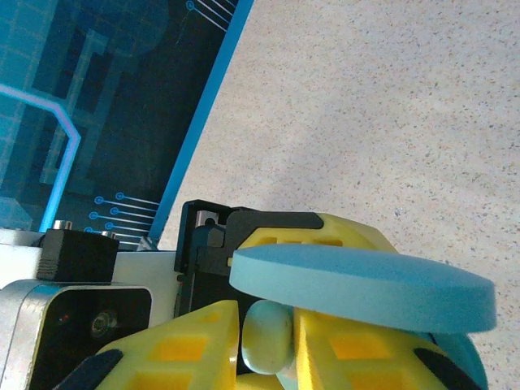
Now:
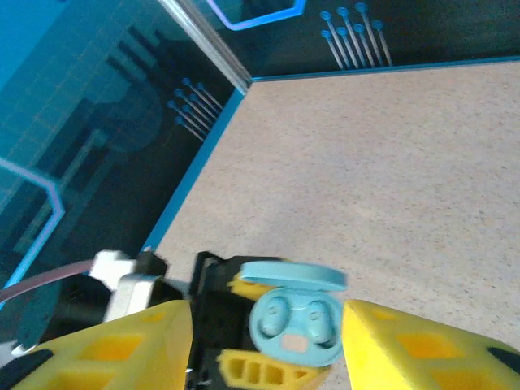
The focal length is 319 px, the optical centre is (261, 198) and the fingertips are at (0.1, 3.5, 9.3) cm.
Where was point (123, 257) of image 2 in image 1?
[28, 240]
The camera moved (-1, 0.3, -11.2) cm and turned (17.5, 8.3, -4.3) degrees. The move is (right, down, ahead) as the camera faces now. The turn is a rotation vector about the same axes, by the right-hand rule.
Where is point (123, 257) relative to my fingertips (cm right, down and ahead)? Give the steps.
Match in image 1: (28, 240)
Lens distortion: small
Corrected for the turn = (28, 240) rotated by (-17.5, -8.3, 4.3) degrees = (-87, 336)
Parallax in x = -87 - 123 = -210 px
Pixels from centre = -87 - 261 = -348 px
Depth = (focal length × move right - pixels from centre × move ahead) / parallax = (319 × (-1) - (-348) × (-11.2)) / (-210) = (-319 - 3897.6) / (-210) = -4216.6 / (-210) = 20.1 cm
Right of the camera = (x - centre x) × depth / focal length = (123 - 261) × 20.1 / 319 = -8.7 cm
Down from the camera = (y - centre y) × depth / focal length = (257 - 198) × 20.1 / 319 = 3.7 cm
Offset = (right, down, depth) - fingertips = (-8.7, 3.7, 20.1) - (0.1, 3.5, 9.3) = (-8.8, 0.2, 10.8) cm
Between the fingers? no
